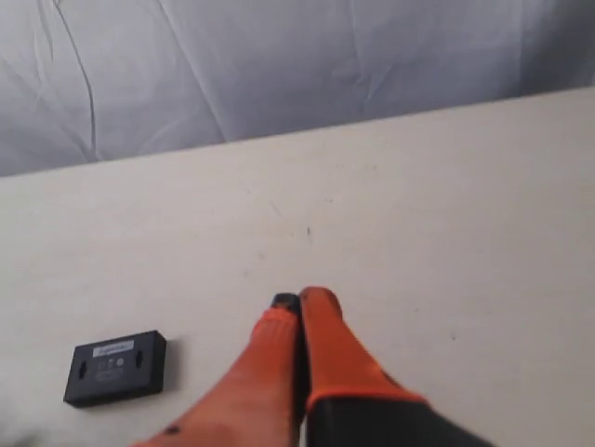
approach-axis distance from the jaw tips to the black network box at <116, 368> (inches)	9.7
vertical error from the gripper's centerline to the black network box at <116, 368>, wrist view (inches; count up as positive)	-8.5
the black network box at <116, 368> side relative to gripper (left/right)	left
